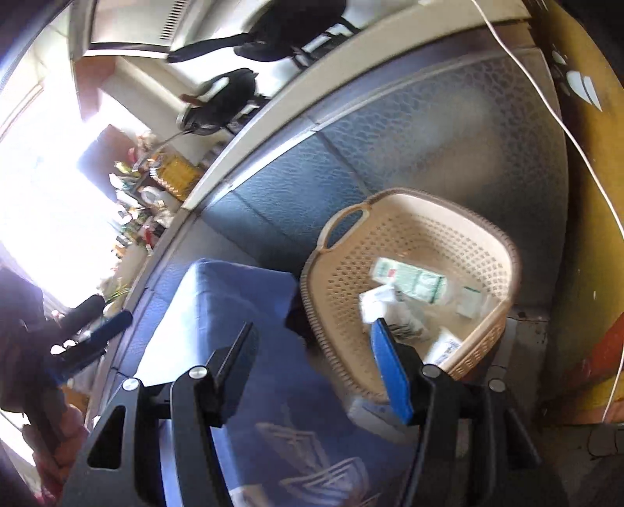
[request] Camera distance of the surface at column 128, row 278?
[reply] 1075 mm
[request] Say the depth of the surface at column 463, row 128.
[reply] 244 mm
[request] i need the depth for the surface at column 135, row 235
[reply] 1129 mm
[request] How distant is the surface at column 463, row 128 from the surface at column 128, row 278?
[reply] 1553 mm
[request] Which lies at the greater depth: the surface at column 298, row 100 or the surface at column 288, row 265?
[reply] the surface at column 288, row 265
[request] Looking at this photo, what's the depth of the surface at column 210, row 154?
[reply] 1060 mm
